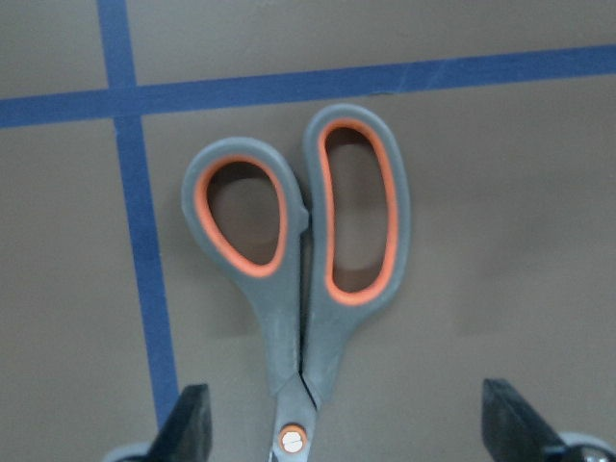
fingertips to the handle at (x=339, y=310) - 30 millimeters.
